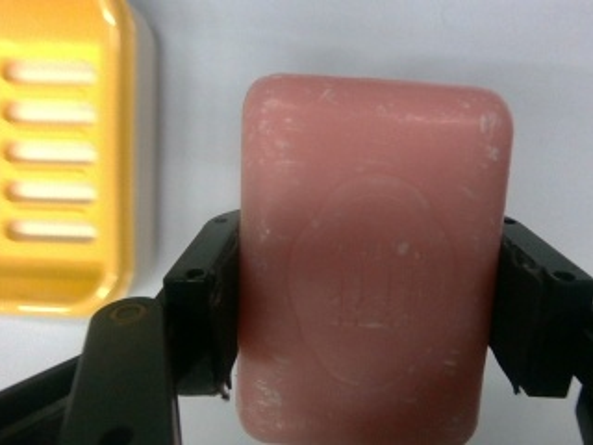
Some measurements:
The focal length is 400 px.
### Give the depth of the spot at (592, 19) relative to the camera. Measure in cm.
16.7

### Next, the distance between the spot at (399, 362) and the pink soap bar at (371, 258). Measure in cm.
2.0

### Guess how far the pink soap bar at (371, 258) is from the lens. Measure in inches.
2.6

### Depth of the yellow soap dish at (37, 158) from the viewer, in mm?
182

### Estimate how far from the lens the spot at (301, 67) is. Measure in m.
0.179

